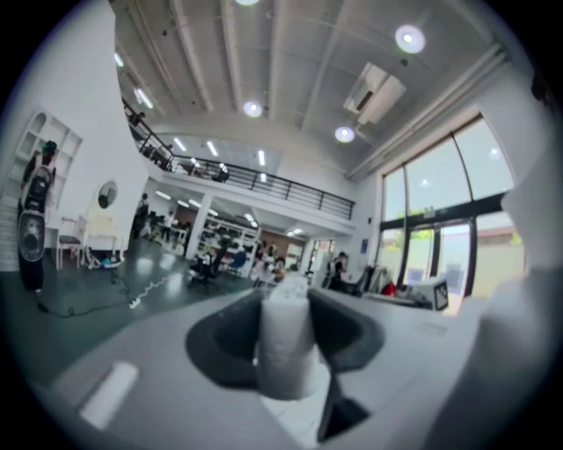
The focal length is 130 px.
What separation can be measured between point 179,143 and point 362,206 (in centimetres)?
951.0

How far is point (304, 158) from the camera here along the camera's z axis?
4502 mm

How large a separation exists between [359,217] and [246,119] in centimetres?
571.4

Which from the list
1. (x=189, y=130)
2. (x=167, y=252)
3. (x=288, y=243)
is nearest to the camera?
(x=167, y=252)

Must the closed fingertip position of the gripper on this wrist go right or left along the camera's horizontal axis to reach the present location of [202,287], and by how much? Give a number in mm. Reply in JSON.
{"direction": "left", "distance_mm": 1632}

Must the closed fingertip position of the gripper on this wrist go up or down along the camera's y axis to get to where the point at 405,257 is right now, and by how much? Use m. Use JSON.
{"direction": "down", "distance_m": 0.671}

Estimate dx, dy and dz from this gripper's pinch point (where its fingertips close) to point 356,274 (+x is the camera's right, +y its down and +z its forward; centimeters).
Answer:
(216.4, 139.0, 339.1)

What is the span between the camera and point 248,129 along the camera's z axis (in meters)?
4.417

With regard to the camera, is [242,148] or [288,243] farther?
[288,243]

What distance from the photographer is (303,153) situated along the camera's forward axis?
4.523 metres

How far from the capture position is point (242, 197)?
3.987 meters

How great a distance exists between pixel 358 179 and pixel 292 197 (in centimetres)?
274.9

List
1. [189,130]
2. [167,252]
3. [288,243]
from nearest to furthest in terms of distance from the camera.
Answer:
[167,252] → [189,130] → [288,243]

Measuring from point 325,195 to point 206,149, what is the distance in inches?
268.92

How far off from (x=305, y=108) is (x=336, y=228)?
14.293 feet

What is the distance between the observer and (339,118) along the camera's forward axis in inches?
141.14

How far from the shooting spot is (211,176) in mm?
4319

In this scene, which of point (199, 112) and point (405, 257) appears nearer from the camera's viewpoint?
point (405, 257)

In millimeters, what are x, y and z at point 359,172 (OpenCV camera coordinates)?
(2725, -1892, 4188)

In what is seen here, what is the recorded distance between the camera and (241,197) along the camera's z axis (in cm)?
398.2

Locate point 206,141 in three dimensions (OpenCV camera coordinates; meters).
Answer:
(-3.918, -4.310, 5.634)

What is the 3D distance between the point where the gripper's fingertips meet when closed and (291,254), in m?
7.603

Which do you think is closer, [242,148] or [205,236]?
[205,236]

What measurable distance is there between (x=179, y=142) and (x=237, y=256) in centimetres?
737.5

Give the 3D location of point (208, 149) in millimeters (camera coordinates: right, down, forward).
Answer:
(-4102, -4232, 6284)

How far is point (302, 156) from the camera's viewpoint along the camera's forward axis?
450.2cm

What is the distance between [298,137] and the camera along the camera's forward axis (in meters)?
4.556
